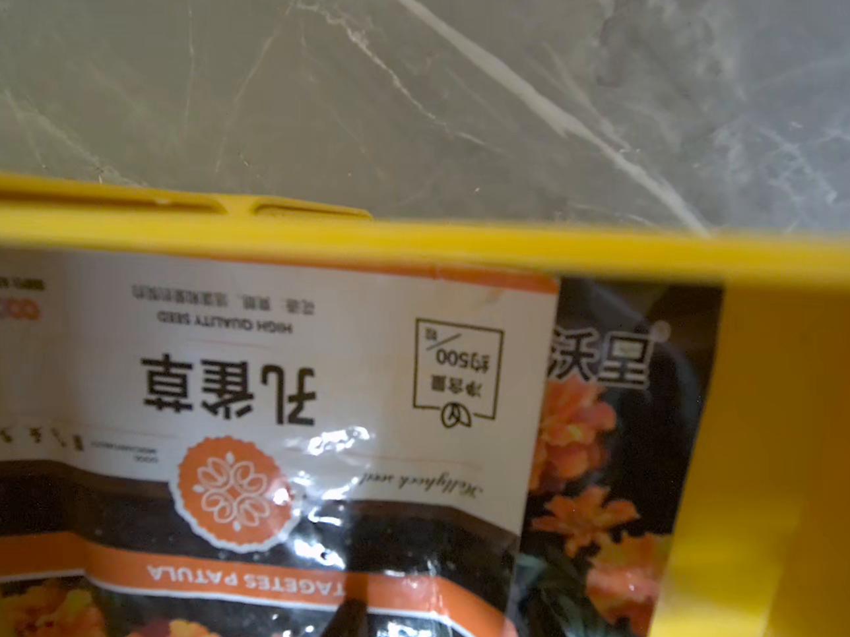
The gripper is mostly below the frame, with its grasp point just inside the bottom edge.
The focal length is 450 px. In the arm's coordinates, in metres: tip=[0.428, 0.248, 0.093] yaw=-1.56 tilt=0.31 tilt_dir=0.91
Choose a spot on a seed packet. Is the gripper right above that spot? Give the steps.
Seed packet: at (243, 442)
Spot straight below the gripper: (436, 606)
Gap right in the image ≈ -0.042 m
Gap up in the image ≈ 0.034 m
Image right, in the arm's axes = (cos(yaw), sin(yaw)) = (cos(-1.56), sin(-1.56)) = (0.011, -1.000)
Image up, in the arm's axes = (-sin(yaw), cos(yaw)) = (1.000, 0.011)
Move = gap right × image right + gap up × image up = -0.042 × (0.011, -1.000) + 0.034 × (1.000, 0.011) = (0.034, 0.042) m
New position = tip + move = (0.428, 0.248) + (0.034, 0.042) = (0.462, 0.290) m
Length of the move = √(0.034² + 0.042²) = 0.054 m
Lined up (within 0.02 m)? 0.054 ≥ 0.02, so no
